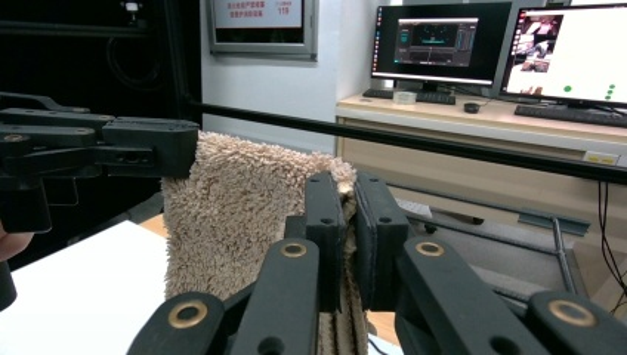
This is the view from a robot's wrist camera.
1. Estimate the distance between the camera and pixel 219,144. Tell me briefly.
The range from the camera to pixel 219,144 is 0.16 m.
2. Tell me how far into the scene pixel 502,122 sits, measured from the camera. Use a full sentence.
The estimated depth of pixel 502,122 from the camera is 1.20 m.
3. Can you tell if the towel at 229,206 is more than 0.1 m away from the camera? Write 1 for yes and 0 for no.
1
4. In this picture, how far from the camera is pixel 377,28? Tell me briefly.
The z-distance from the camera to pixel 377,28 is 1.70 m.
5. From the camera's point of view, is pixel 136,298 more than 0.9 m away? Write 1 for yes and 0 for no.
0
6. distance pixel 136,298 and the towel at 229,206
Use a full sentence.
The distance separating pixel 136,298 and the towel at 229,206 is roughly 0.45 m.
7. What's the camera's distance to pixel 590,296? Tell me briefly.
The camera sees pixel 590,296 at a depth of 1.38 m.
